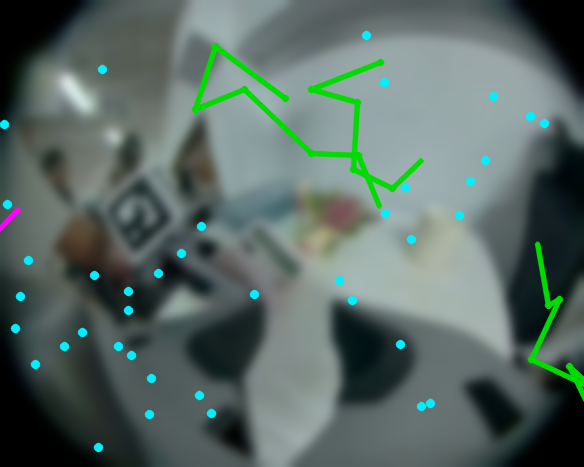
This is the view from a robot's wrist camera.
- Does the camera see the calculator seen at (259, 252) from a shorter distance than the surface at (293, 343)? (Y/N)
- N
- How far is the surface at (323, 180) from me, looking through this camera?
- 561 millimetres
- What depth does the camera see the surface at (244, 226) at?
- 330 millimetres
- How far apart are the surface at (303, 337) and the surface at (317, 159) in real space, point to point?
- 588 millimetres
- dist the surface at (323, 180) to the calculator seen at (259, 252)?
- 472 millimetres
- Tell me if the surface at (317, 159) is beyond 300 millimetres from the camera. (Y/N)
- Y
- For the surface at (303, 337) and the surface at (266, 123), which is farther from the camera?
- the surface at (266, 123)
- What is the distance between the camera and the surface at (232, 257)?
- 189 millimetres
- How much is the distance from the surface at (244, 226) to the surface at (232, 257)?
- 154 millimetres
